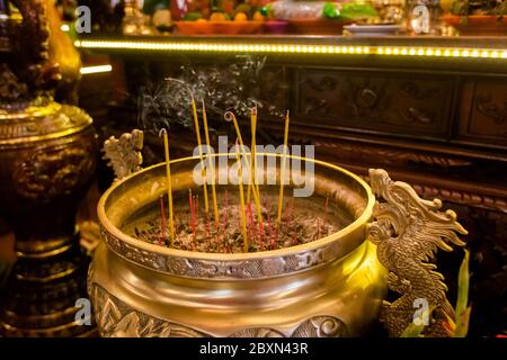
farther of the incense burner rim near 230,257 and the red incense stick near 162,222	red incense stick
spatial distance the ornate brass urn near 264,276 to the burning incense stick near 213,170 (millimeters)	291
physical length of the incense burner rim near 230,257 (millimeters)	322
